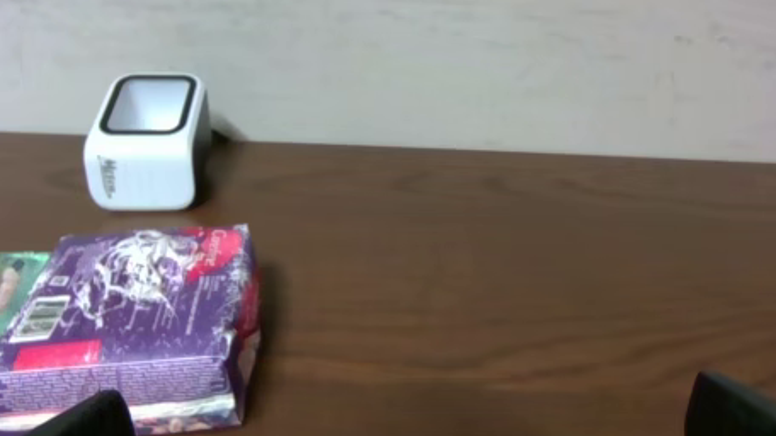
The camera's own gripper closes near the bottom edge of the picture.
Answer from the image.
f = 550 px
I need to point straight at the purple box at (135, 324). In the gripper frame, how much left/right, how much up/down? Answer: 12.9 cm to the left, 8.2 cm down.
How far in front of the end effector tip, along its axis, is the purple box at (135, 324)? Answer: 15.3 cm.
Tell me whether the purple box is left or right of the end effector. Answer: Left.
